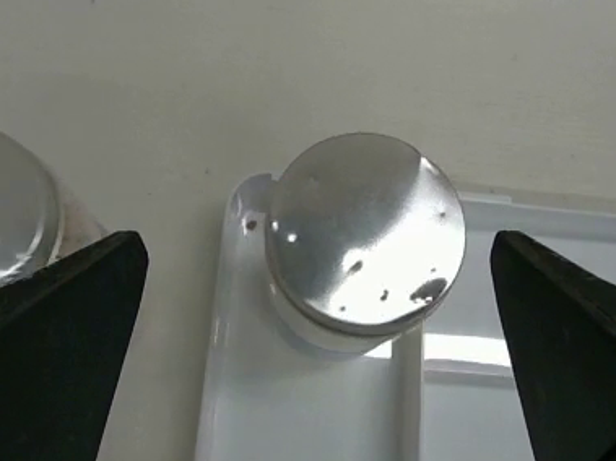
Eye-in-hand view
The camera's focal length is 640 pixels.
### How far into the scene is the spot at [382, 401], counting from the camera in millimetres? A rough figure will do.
Around 313 mm.

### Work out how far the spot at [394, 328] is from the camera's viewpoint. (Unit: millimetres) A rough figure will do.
Roughly 176 mm from the viewpoint.

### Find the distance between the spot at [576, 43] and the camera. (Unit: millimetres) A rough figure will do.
Its depth is about 378 mm.

